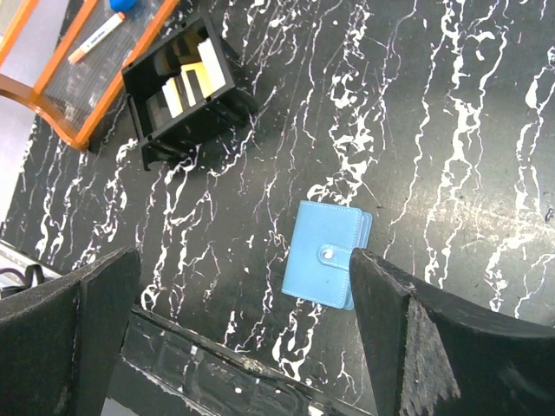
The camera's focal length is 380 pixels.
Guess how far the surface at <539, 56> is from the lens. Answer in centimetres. 36.5
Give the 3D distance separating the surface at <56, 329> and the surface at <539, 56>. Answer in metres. 0.445
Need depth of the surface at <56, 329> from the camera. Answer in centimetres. 8.6
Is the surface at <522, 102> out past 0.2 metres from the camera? yes
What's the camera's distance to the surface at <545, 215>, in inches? 13.5
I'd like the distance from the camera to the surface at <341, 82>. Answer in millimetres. 442
